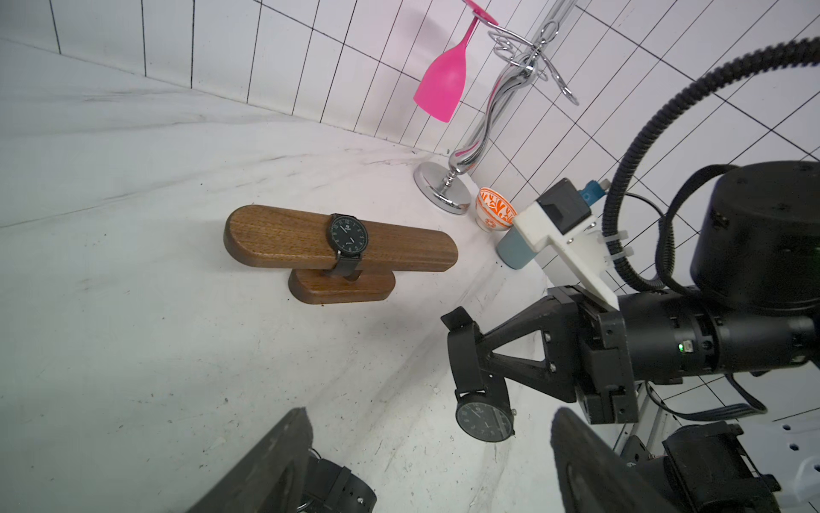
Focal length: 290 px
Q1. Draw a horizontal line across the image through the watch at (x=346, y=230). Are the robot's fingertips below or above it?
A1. Below.

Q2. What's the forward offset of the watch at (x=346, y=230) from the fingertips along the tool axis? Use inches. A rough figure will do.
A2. 8 inches.

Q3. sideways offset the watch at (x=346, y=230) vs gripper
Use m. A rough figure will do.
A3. 0.08 metres to the left.

